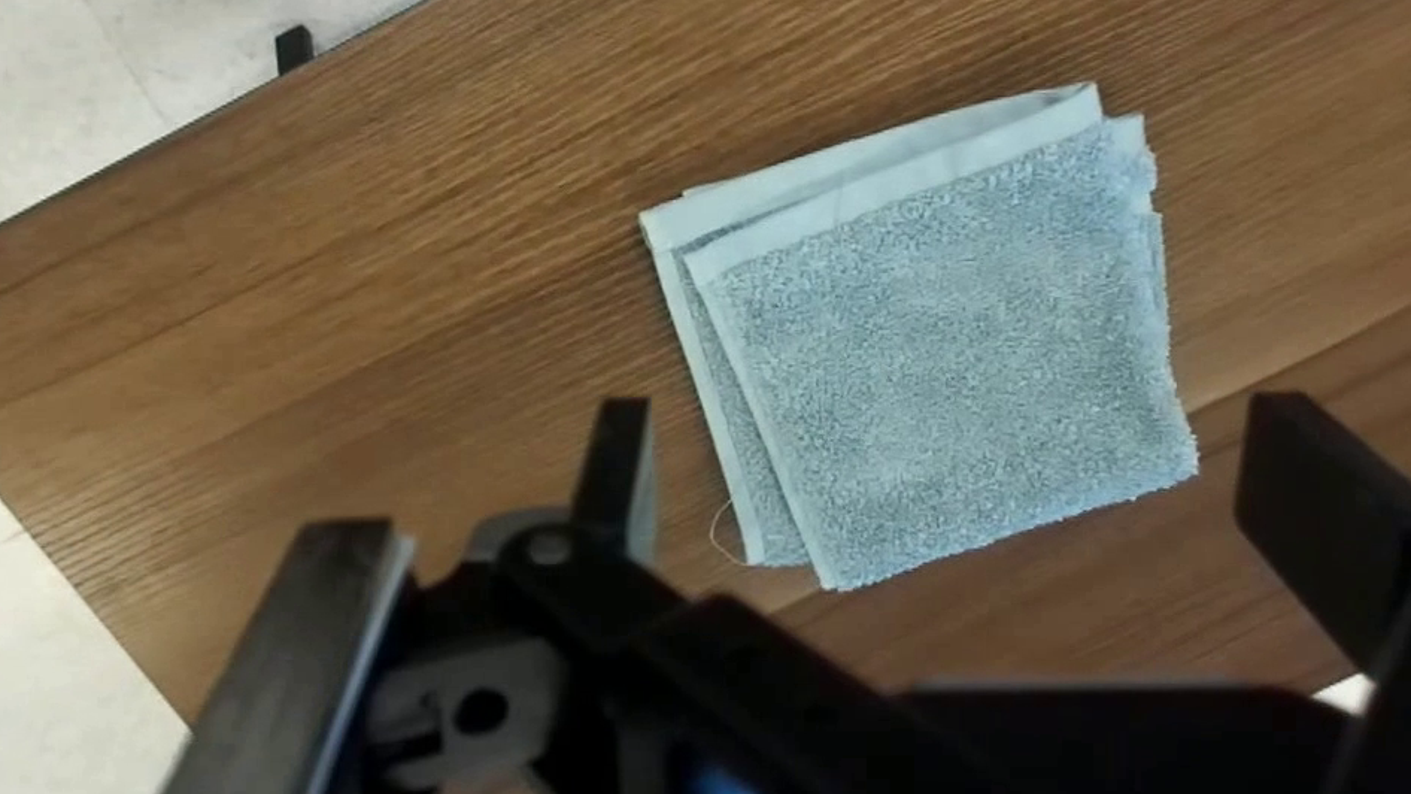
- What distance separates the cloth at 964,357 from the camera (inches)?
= 16.8
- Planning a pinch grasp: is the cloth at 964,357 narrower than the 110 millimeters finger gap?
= Nope.
